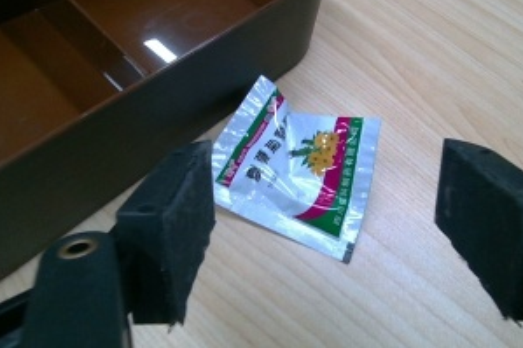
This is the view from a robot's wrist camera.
depth from camera for the brown tray
a) 6.6 cm
b) 11.3 cm
c) 19.3 cm
Answer: c) 19.3 cm
Please work out how wide the small foil packet is.
a) 7.7 cm
b) 15.1 cm
c) 29.4 cm
Answer: a) 7.7 cm
